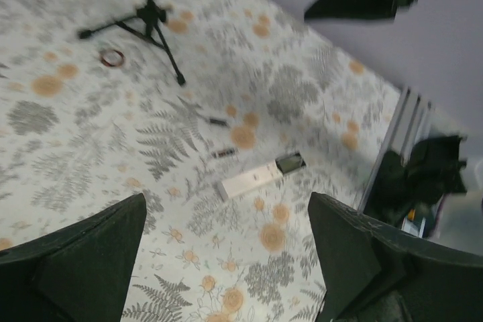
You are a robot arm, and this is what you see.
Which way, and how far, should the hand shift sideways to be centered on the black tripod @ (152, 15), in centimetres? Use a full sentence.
Relative to the jaws, the side-to-side position of the black tripod @ (152, 15) is 12.8 cm to the left.
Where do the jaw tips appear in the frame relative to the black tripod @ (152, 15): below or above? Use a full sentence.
In the frame, the jaw tips are below the black tripod @ (152, 15).
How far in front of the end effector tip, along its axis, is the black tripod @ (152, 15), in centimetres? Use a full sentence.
The remaining forward travel before the fingers are even with the black tripod @ (152, 15) is 40.6 cm.
